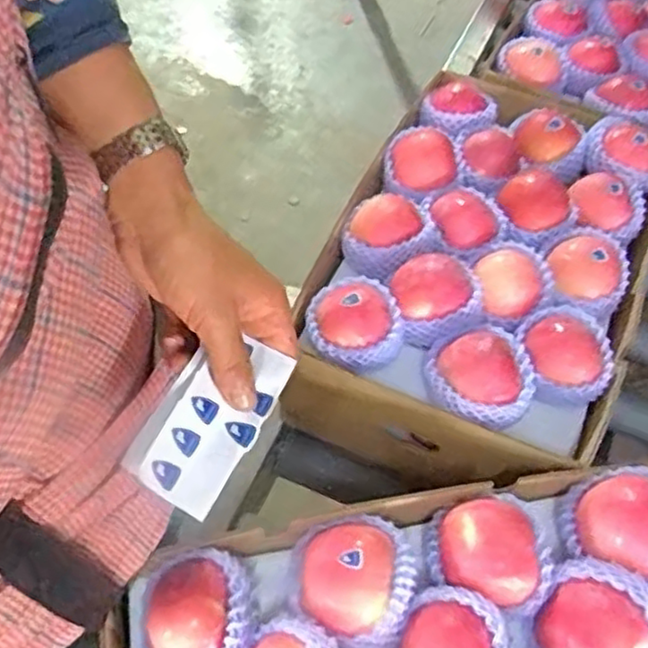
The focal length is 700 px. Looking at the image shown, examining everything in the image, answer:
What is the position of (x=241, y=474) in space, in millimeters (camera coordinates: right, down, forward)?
(-96, 175, 811)

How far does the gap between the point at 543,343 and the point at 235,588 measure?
0.370 meters

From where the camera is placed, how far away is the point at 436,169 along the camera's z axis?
0.831m

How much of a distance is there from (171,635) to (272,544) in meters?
0.110

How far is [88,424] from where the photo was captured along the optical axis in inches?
14.82

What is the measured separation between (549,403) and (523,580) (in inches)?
8.12

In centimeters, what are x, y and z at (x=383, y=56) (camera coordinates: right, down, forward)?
(16.7, -75.0, 196.7)

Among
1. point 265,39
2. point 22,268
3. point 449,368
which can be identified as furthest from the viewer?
point 265,39

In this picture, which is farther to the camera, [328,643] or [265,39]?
[265,39]

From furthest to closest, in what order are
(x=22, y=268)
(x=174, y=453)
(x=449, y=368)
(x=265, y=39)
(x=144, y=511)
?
(x=265, y=39) → (x=449, y=368) → (x=144, y=511) → (x=174, y=453) → (x=22, y=268)

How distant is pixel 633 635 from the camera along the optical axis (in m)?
0.514

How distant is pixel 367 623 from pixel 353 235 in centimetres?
40.3

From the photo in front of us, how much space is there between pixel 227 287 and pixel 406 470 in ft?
1.529

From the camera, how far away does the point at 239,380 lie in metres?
0.376

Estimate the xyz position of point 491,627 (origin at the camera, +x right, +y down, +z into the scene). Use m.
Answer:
(0.125, 0.226, 0.525)

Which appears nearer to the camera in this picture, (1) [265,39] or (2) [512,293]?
(2) [512,293]

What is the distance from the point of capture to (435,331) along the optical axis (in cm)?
70.0

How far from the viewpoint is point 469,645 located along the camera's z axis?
1.703 ft

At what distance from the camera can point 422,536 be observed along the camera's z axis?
1.977 feet

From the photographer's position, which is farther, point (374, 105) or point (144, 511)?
point (374, 105)

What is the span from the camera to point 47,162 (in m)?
0.245

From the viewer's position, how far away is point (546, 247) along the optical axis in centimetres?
77.0

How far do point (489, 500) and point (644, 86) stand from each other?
0.631 metres
